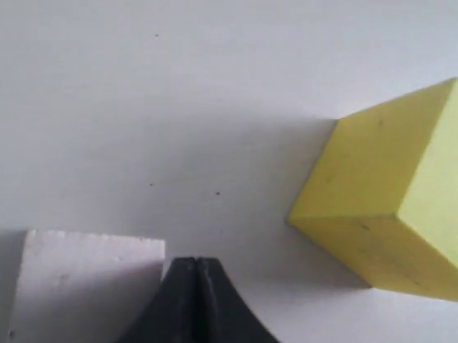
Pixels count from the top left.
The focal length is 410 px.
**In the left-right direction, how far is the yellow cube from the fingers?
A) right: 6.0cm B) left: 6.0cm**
A

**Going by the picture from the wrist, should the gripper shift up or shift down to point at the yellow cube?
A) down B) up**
B

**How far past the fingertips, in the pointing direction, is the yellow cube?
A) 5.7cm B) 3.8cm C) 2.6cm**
C

